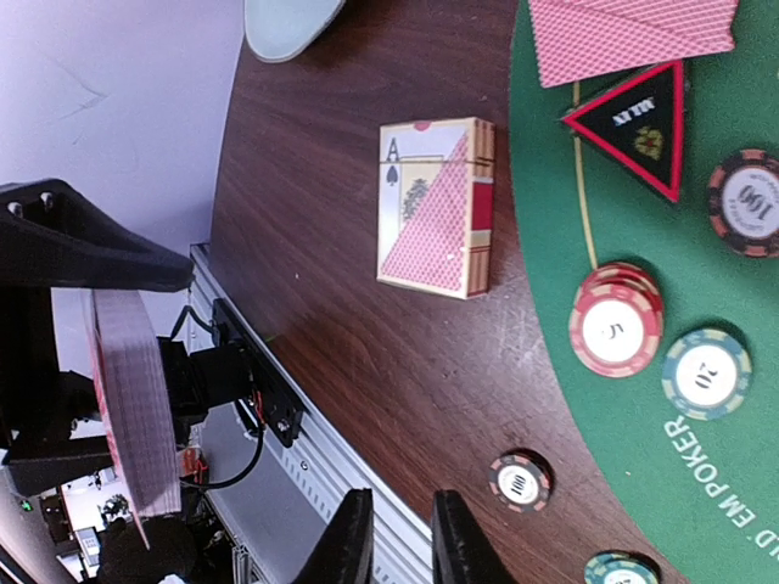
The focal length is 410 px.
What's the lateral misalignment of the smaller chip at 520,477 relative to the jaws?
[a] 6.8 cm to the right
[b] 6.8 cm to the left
a
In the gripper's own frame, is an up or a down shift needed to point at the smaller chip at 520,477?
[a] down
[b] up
a
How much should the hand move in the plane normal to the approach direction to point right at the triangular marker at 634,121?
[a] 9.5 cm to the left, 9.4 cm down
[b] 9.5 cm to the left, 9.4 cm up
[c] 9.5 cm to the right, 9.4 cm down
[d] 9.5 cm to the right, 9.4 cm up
d
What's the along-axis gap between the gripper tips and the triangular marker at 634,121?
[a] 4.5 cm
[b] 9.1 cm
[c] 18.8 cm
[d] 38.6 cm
b
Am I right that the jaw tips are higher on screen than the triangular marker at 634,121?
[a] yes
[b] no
b
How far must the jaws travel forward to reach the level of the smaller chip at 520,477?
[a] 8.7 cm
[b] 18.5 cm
a
